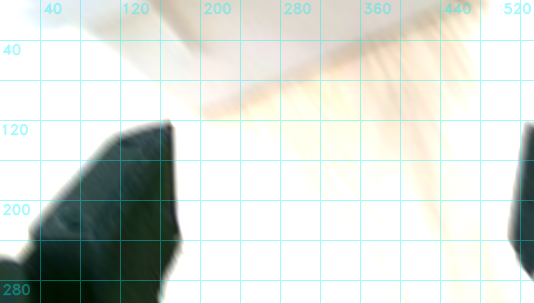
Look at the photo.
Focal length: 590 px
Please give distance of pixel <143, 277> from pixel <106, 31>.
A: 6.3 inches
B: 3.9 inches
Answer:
B
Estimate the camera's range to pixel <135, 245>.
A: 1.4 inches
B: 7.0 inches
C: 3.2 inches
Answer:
C
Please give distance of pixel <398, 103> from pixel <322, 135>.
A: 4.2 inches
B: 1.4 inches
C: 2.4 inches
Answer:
B
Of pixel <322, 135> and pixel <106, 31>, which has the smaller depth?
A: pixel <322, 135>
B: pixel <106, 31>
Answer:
B
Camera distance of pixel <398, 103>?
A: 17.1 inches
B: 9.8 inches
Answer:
B
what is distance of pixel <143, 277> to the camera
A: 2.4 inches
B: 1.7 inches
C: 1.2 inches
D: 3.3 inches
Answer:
D
